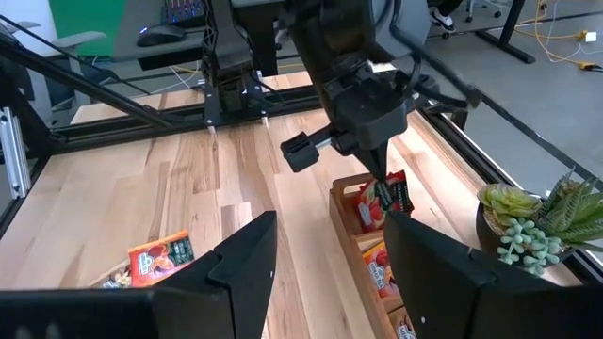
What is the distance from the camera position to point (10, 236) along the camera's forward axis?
1.434 feet

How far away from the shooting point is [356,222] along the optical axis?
1.312 feet

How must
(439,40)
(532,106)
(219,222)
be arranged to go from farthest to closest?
(439,40) > (532,106) > (219,222)

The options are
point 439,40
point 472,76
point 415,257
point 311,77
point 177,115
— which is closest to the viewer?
point 415,257

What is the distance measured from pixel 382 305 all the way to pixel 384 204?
116 mm

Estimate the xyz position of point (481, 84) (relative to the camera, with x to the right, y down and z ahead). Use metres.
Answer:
(1.402, -0.683, 2.435)

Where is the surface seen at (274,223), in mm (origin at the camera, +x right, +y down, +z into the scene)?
(-11, 17, 97)

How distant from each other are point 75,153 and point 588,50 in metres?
3.869

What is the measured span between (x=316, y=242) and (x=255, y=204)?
0.114 metres

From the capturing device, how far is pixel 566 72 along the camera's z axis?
251.4 centimetres

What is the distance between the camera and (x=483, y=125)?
2.045m

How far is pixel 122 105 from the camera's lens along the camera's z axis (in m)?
0.546

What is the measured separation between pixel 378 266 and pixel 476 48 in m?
3.289

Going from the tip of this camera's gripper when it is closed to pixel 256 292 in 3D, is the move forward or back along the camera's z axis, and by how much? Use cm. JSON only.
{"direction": "back", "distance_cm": 3.3}

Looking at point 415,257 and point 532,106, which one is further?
point 532,106

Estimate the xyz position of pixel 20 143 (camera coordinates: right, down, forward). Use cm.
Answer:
(-48.3, -4.3, 50.6)

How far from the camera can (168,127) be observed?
0.597 metres

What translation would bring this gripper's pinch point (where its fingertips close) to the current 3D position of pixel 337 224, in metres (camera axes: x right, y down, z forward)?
(0.029, 0.055, 0.295)

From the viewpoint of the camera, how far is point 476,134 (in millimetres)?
1981

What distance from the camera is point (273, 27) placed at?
2.739ft

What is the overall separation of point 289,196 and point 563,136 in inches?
86.51

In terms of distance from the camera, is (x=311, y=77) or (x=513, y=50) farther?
(x=513, y=50)

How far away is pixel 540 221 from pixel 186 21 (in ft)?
2.954

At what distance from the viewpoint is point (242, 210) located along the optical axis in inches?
17.90

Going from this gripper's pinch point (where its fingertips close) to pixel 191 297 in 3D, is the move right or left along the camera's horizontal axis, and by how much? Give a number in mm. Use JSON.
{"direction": "left", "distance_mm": 27}

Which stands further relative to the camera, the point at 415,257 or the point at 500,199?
the point at 500,199

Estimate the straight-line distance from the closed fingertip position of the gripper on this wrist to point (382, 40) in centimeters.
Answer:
16.2
